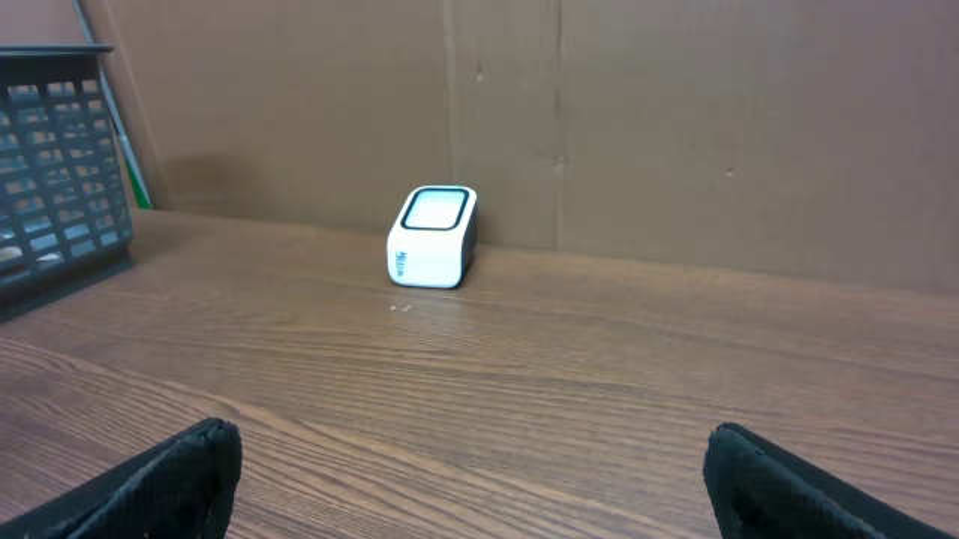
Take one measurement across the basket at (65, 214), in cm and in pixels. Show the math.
Physical size ≈ 25.9 cm
Edge pixels: (65, 47), (65, 271)
Size in pixels = 271 - 47 = 224 px
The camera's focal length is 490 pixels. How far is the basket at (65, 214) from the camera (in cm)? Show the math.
Distance = focal length * physical size / size in pixels = 490 * 25.9 / 224 = 56.7 cm
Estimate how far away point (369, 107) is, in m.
0.68
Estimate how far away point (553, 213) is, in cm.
63.5
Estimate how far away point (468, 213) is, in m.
0.58
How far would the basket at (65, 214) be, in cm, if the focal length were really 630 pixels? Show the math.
Distance = focal length * physical size / size in pixels = 630 * 25.9 / 224 = 72.8 cm
